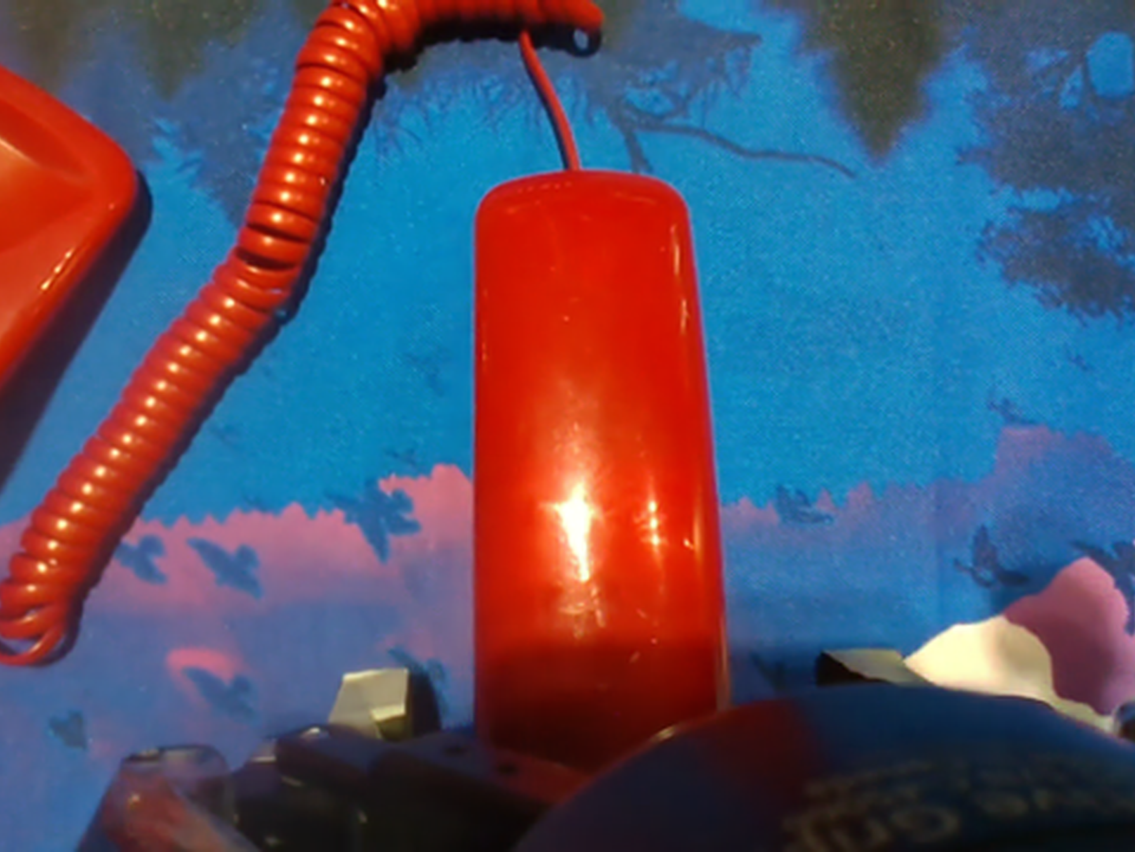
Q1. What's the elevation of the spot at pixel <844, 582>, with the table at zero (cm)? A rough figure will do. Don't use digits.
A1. zero centimetres

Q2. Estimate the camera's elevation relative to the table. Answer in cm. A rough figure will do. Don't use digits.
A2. twenty-four centimetres

